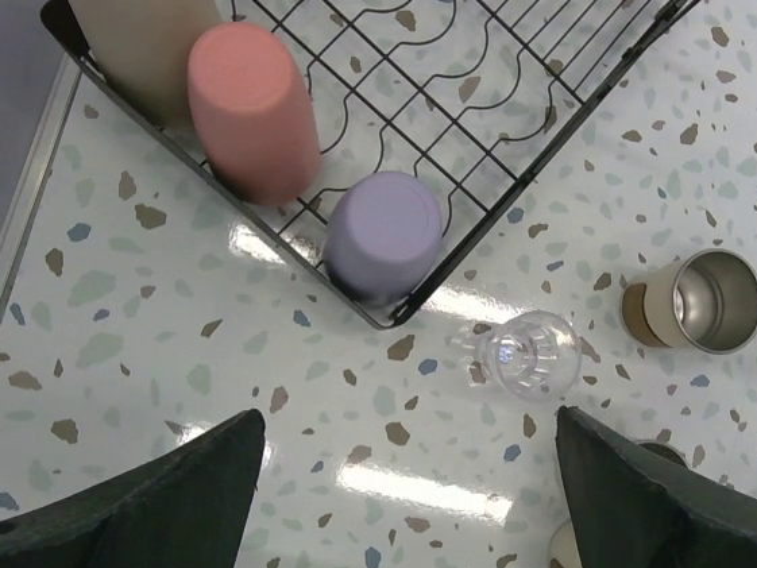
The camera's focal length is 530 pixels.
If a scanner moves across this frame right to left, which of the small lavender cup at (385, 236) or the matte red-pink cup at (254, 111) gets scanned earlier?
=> the small lavender cup
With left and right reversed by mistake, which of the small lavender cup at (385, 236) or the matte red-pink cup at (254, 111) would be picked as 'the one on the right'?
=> the matte red-pink cup
